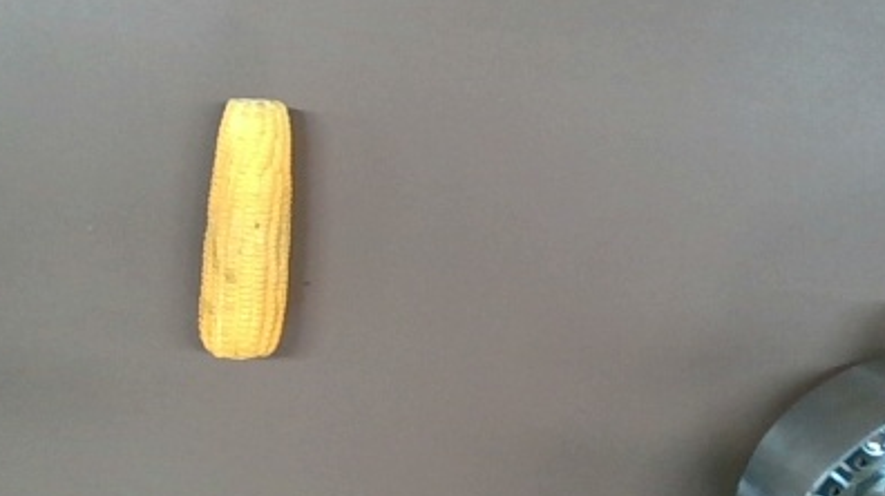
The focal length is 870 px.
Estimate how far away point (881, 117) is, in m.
0.518
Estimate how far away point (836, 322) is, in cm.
54.4
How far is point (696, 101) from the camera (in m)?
0.520
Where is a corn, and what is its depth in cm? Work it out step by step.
Pixel: (249, 260)
Opposite edges: (240, 357), (255, 98)
Size in the image = sqrt((255 - 240)^2 + (357 - 98)^2) = 259 px
True size ≈ 15.1 cm
Depth = focal length * true size / size in the image = 870 * 15.1 / 259 = 50.7 cm
